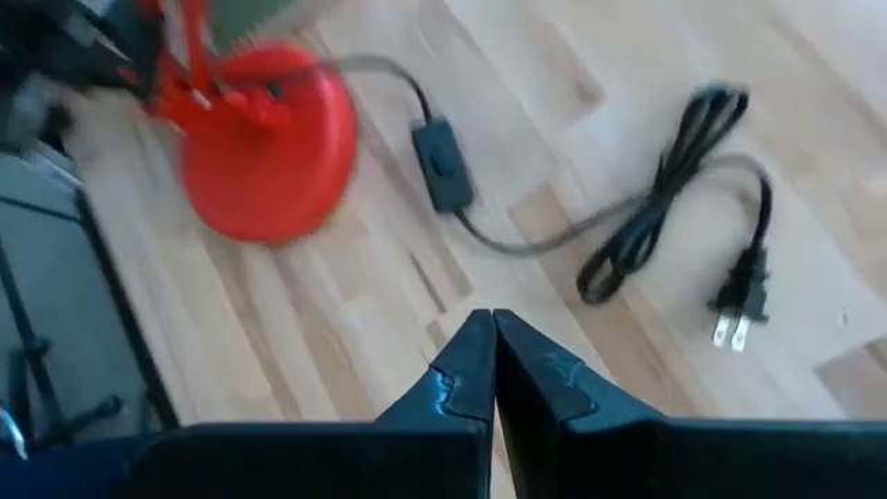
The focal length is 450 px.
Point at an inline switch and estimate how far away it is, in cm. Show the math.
Location: (442, 164)
Edge pixels: (424, 115), (459, 214)
Size in the image = sqrt((459 - 424)^2 + (214 - 115)^2) = 105 px
True size: about 7.0 cm
Depth = focal length * true size / size in the image = 450 * 7.0 / 105 = 30.0 cm
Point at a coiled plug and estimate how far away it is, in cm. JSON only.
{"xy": [733, 312], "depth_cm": 23.4}
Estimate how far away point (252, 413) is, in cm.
33.9
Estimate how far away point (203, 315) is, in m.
0.359
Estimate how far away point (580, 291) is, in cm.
26.2
